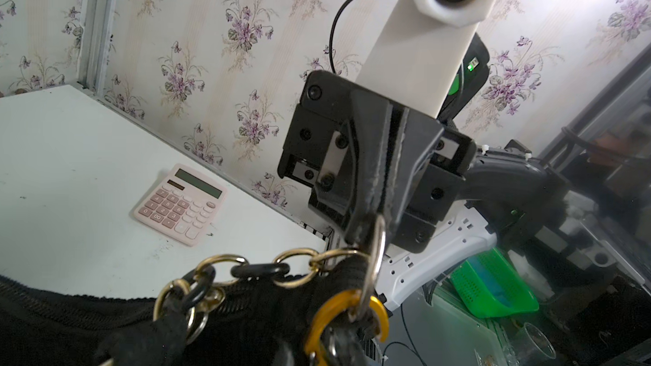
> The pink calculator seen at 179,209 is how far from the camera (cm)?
I'd say 56.9 centimeters.
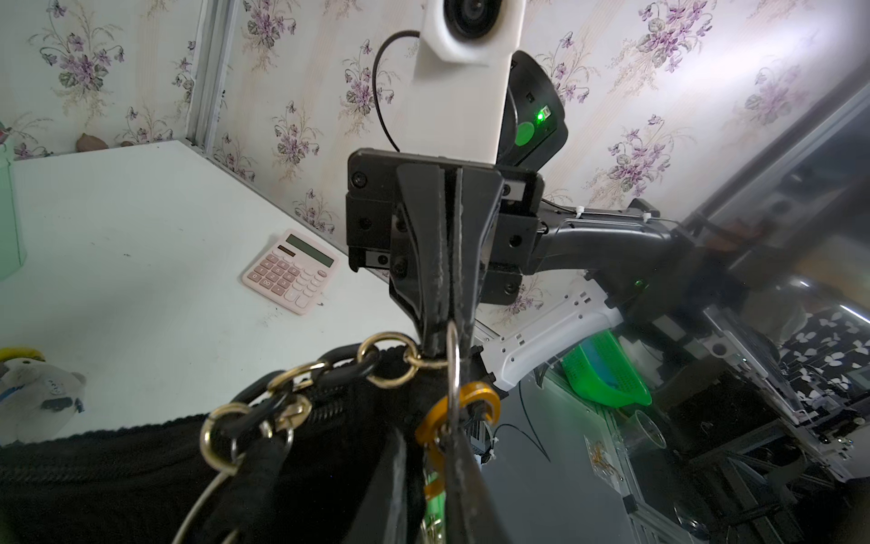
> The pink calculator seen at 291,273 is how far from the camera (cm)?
I'd say 55.9 centimeters.
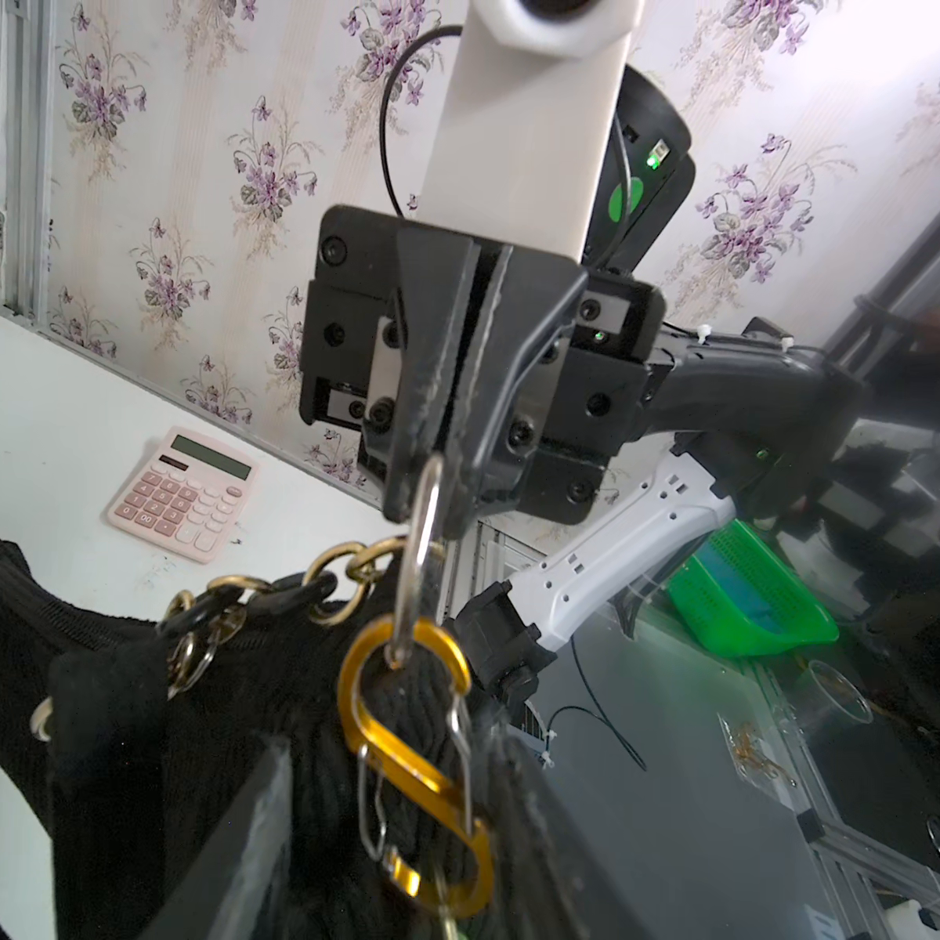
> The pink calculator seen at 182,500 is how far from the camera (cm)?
I'd say 59.3 centimeters.
